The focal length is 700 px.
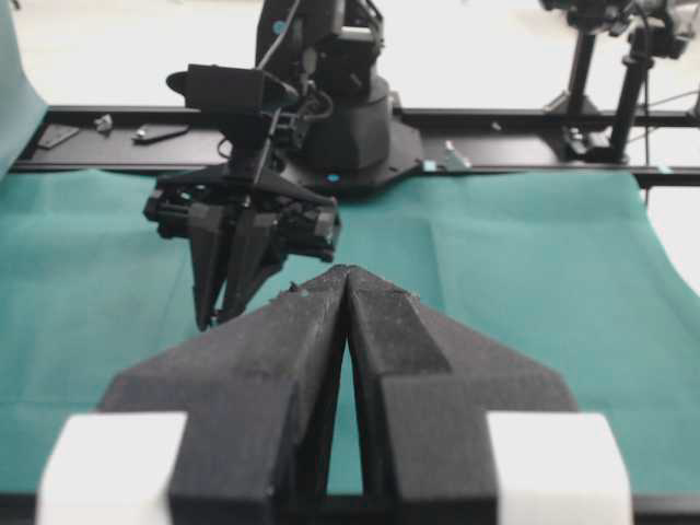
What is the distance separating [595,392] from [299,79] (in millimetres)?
321

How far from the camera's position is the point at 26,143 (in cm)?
79.5

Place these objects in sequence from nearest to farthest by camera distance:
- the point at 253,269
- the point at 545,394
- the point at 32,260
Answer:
the point at 545,394 → the point at 253,269 → the point at 32,260

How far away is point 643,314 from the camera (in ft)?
1.890

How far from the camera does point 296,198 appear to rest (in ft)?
1.557

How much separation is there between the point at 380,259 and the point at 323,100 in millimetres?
153

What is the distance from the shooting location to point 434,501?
0.051m

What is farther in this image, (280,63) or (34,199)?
(34,199)

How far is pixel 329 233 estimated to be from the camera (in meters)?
0.471

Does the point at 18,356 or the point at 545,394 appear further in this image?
the point at 18,356

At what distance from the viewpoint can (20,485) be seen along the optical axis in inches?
17.31

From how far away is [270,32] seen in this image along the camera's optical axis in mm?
527

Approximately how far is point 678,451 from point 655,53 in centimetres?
46.8

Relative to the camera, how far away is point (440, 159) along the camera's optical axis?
0.800 meters

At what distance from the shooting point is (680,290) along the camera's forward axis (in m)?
0.601

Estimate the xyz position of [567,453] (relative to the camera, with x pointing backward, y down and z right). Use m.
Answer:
(-0.054, 0.015, 0.018)

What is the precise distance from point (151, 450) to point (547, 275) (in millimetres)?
597

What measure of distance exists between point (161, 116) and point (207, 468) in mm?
870

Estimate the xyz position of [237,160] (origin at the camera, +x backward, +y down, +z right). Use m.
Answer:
(-0.470, -0.066, -0.067)

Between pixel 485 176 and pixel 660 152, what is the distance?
243 mm

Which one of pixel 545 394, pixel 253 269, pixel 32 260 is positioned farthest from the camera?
pixel 32 260

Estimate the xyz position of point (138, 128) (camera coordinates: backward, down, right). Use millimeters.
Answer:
(-858, -160, -246)

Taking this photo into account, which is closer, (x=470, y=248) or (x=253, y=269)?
(x=253, y=269)
